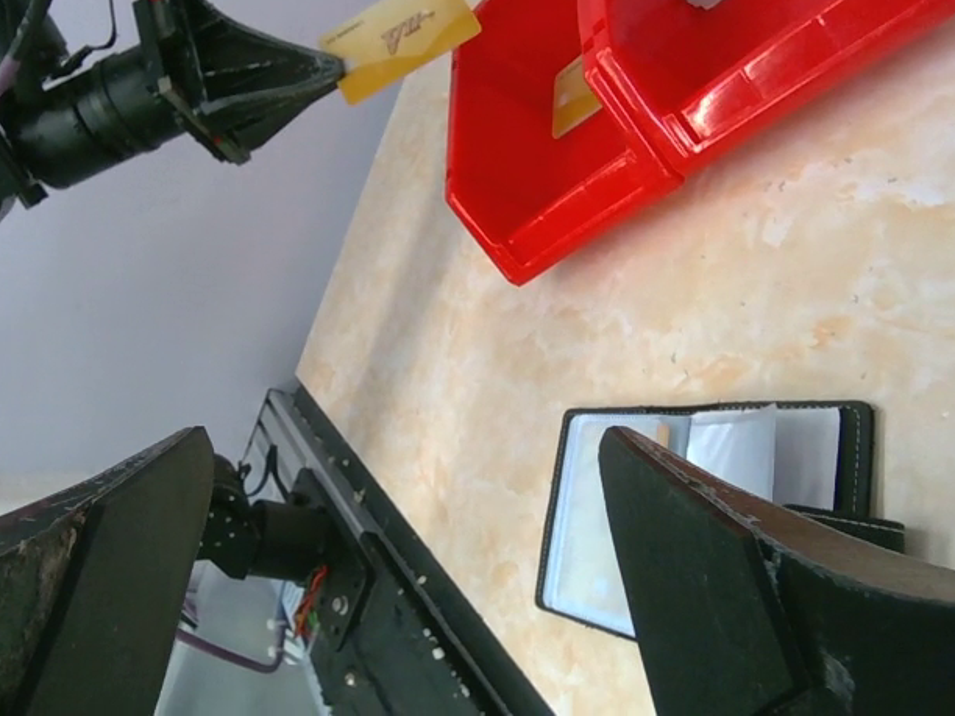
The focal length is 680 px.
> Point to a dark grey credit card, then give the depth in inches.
I don't see the dark grey credit card anywhere in the frame.
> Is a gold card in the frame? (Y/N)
Y
